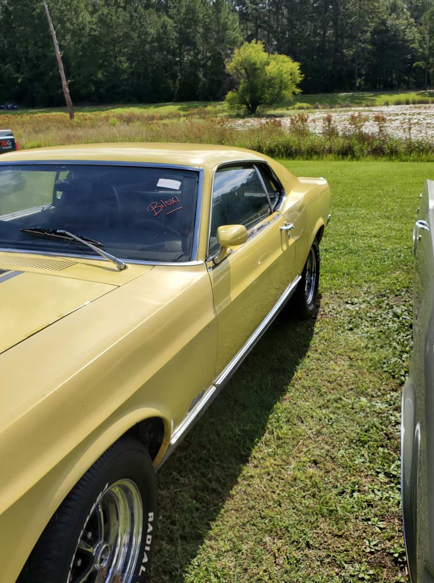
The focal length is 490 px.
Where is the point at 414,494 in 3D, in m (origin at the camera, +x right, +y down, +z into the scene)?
(0.69, 0.71, 1.72)

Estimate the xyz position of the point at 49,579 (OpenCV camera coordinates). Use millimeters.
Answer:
(-461, 793, 1351)

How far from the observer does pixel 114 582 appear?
1.82m

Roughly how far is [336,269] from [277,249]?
252cm

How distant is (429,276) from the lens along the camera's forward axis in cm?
262

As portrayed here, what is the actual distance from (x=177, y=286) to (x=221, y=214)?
80cm

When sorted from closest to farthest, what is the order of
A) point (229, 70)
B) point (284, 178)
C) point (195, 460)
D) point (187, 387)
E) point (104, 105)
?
point (187, 387), point (195, 460), point (284, 178), point (229, 70), point (104, 105)

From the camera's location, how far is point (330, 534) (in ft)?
7.62

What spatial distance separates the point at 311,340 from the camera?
13.6 ft

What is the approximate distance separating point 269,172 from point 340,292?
5.76 ft

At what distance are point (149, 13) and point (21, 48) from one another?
69.1 ft

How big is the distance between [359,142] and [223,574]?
46.4 feet

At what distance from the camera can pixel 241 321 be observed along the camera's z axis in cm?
269

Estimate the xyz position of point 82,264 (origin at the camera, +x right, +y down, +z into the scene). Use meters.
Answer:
(-0.63, -0.13, 2.28)

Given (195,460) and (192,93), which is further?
(192,93)

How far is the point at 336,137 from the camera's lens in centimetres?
1474

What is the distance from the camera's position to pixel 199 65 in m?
76.3

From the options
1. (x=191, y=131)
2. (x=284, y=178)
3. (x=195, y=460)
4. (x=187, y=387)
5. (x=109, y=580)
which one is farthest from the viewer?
(x=191, y=131)

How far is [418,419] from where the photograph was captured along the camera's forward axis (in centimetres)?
186

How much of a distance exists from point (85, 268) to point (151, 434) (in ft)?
2.64

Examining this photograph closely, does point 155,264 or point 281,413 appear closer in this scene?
point 155,264

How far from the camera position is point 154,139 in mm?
16210

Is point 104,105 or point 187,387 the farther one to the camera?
point 104,105
